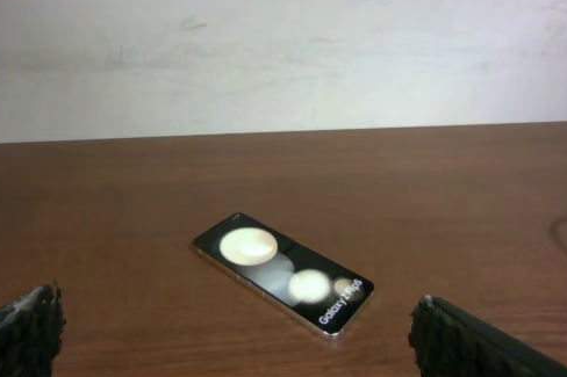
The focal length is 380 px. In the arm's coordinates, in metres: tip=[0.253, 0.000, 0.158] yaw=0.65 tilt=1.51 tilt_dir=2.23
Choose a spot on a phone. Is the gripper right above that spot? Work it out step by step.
Phone: at (320, 291)
Going straight down, the gripper lands: below the image
Offset right in the image: about 0.057 m
Offset up in the image: about 0.166 m
Image right, in the arm's axes = (cos(yaw), sin(yaw)) = (cos(0.65), sin(0.65)) = (0.796, 0.605)
Image up, in the arm's axes = (-sin(yaw), cos(yaw)) = (-0.605, 0.796)
Move = offset right * image right + offset up * image up = 0.057 * (0.796, 0.605) + 0.166 * (-0.605, 0.796) = (-0.055, 0.167) m
New position = tip + move = (0.253, 0.000) + (-0.055, 0.167) = (0.198, 0.167) m
Distance to move = sqrt((-0.055)^2 + 0.167^2) = 0.176 m
Lined up (within 0.02 m)? 0.176 >= 0.02, so no
